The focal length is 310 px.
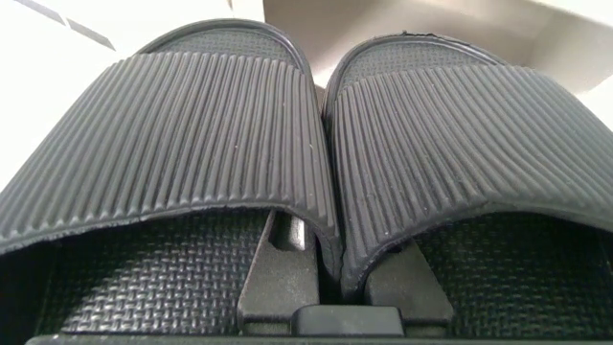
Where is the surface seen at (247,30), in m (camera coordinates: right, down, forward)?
(-0.026, -0.064, 0.143)

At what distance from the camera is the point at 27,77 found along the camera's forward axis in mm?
1267

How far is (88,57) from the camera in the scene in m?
1.292

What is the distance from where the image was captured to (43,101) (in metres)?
1.220

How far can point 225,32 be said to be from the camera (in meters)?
0.141

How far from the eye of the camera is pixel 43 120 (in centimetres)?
118.5

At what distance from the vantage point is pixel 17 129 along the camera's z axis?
3.843 ft

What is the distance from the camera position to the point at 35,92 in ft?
4.059

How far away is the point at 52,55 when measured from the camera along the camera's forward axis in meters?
1.304

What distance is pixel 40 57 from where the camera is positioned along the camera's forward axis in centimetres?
130.3
